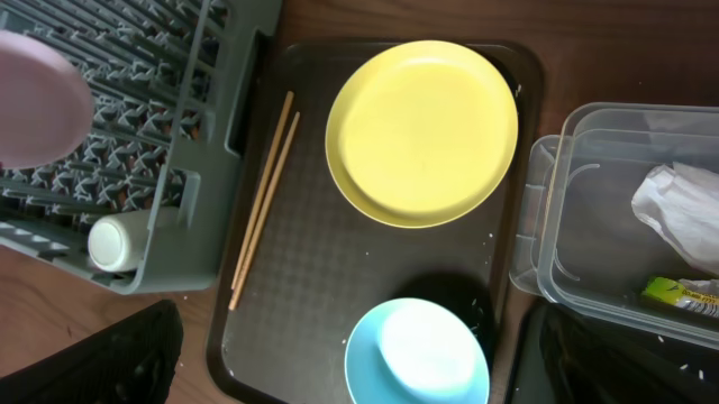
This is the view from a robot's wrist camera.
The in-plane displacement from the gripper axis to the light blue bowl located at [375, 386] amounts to 1.7 cm right and 22.8 cm down.
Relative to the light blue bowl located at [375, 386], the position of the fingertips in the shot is higher.
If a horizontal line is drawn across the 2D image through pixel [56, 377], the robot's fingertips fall above it.
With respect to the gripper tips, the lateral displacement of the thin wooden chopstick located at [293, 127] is 7.4 cm left.
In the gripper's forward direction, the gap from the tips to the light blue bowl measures 16.5 cm.
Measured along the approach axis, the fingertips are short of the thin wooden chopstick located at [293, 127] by 34.4 cm.
